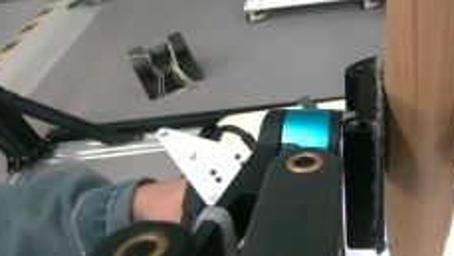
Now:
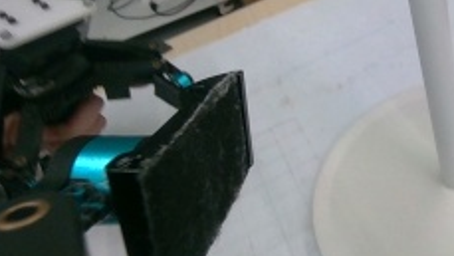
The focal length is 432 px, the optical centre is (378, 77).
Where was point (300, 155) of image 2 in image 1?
out of view
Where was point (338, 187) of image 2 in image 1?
out of view
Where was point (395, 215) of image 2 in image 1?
out of view
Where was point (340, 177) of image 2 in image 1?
out of view
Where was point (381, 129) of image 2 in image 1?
out of view
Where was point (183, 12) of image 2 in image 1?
out of view
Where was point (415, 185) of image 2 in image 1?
out of view
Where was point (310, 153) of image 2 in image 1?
out of view
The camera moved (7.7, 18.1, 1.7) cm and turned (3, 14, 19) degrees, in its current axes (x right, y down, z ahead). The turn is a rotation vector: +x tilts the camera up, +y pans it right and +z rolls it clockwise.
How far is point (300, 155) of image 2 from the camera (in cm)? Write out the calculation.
In image 1: out of view, so can't triangulate
Estimated depth ≈ 36.6 cm
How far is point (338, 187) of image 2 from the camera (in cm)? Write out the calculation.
In image 1: out of view, so can't triangulate
Estimated depth ≈ 31.8 cm
